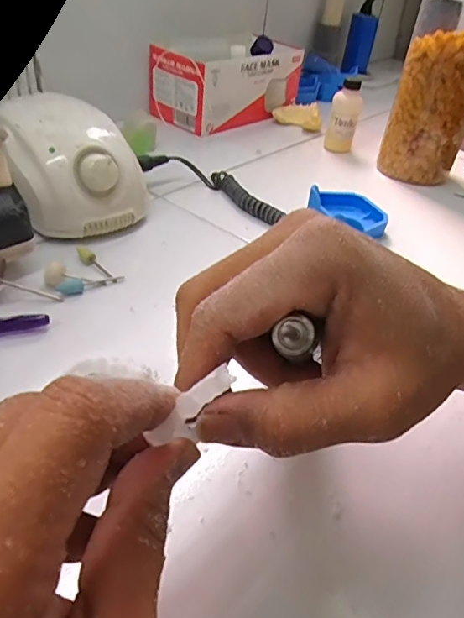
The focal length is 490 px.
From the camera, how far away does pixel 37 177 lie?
1.287 ft

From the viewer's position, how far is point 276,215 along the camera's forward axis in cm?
46.5

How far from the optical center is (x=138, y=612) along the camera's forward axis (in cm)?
13.0

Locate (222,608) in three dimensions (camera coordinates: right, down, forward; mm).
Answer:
(-4, 128, 207)

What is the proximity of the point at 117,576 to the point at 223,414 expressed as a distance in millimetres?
62

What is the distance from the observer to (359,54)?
951mm

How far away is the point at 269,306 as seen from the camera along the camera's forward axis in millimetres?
171

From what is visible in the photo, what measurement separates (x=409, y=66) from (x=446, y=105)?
60 mm

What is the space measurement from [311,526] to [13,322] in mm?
222

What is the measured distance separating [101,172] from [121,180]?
0.094 feet

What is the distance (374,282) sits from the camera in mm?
170

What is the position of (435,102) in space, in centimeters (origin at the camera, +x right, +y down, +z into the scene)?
(21.7, -21.9, 52.4)

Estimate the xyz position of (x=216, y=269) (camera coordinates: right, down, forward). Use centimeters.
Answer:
(-0.6, -1.6, 19.9)

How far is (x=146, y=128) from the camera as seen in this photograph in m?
0.559

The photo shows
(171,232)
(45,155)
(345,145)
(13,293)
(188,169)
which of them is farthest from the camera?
(345,145)

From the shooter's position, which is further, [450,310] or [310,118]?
[310,118]

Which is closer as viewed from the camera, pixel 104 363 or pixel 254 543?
pixel 254 543

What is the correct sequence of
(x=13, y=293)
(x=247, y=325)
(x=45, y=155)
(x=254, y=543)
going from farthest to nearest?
1. (x=45, y=155)
2. (x=13, y=293)
3. (x=254, y=543)
4. (x=247, y=325)

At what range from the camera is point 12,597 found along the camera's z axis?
9.4cm

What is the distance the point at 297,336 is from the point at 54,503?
9.7cm

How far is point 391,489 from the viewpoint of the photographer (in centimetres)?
26.5

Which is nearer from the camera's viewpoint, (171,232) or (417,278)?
(417,278)
